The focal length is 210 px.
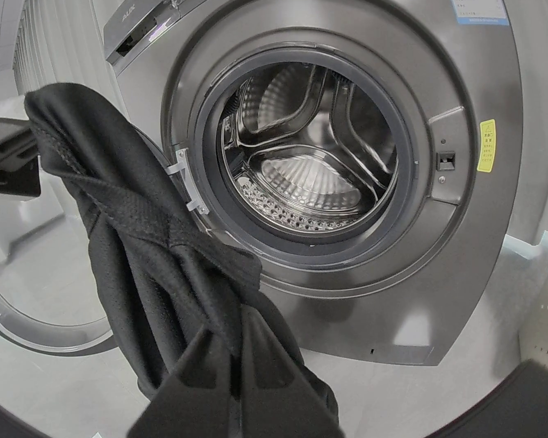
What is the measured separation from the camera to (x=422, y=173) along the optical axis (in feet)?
0.74

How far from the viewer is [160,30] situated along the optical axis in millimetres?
216

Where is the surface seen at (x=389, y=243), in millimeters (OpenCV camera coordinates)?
(162, 37, 288)

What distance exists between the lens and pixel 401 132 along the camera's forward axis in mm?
213

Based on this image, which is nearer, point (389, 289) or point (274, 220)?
point (389, 289)

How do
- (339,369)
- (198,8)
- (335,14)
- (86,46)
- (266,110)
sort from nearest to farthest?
(335,14), (198,8), (339,369), (266,110), (86,46)

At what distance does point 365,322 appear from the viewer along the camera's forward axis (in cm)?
38.0

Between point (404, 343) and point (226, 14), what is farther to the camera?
point (404, 343)

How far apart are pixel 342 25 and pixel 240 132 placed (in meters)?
0.49

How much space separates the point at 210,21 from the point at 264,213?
361mm

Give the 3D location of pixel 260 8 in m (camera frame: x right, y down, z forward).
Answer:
(-0.003, -0.242, 0.179)

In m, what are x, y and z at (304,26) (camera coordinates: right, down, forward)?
(0.044, -0.209, 0.182)

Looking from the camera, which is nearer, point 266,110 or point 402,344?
point 402,344

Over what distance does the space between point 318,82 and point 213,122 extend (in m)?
0.30

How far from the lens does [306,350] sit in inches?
20.67

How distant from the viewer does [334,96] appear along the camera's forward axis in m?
0.45

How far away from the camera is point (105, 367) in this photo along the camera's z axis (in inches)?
19.29

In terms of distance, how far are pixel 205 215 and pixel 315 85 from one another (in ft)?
1.32

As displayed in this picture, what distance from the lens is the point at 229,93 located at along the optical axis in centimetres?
26.8

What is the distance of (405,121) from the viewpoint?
206mm

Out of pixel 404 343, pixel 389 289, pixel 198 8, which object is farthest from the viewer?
pixel 404 343

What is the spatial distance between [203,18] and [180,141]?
20.3 cm

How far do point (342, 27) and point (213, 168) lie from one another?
0.29m
